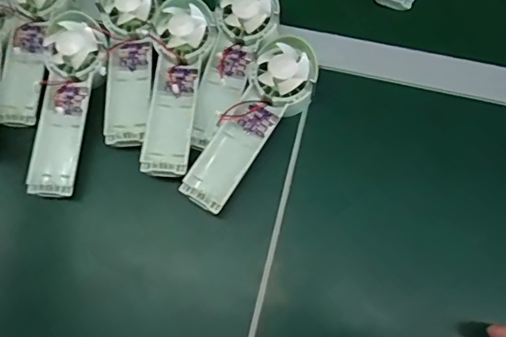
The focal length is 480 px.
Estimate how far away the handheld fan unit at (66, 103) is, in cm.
45.9
